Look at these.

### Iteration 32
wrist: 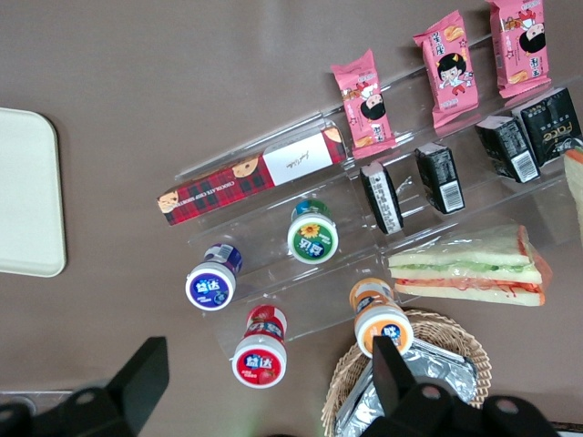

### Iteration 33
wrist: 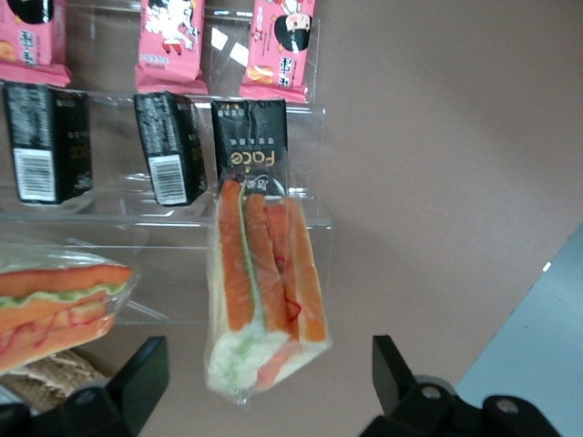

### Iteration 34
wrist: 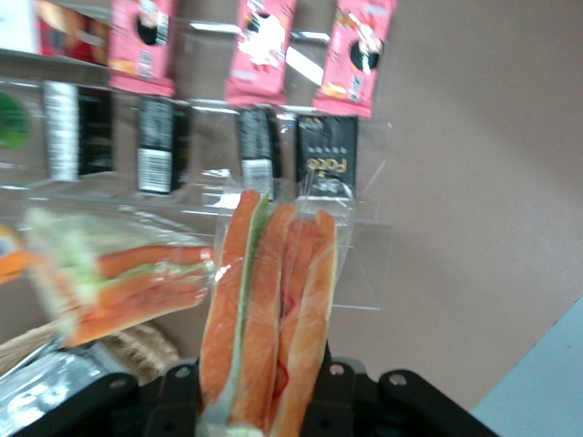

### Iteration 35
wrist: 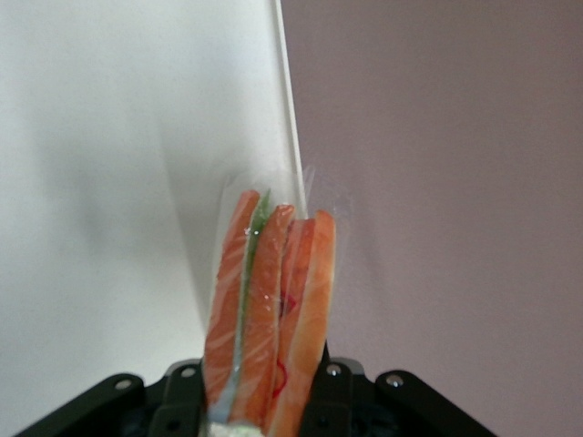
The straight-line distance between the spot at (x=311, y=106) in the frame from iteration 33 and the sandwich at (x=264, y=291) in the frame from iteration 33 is 25.9 centimetres.
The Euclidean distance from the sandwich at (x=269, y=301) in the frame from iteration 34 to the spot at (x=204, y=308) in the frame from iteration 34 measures 35.6 centimetres.
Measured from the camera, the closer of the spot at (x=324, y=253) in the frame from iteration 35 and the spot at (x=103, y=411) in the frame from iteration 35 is the spot at (x=103, y=411) in the frame from iteration 35.
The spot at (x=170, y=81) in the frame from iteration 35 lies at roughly 22.3 centimetres from the camera.
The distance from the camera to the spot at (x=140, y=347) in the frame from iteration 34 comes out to 40.7 centimetres.
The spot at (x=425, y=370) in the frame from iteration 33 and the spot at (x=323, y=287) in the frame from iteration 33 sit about 19.0 centimetres from each other.
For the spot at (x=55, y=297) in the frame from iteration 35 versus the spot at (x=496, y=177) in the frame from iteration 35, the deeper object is the spot at (x=496, y=177) in the frame from iteration 35.
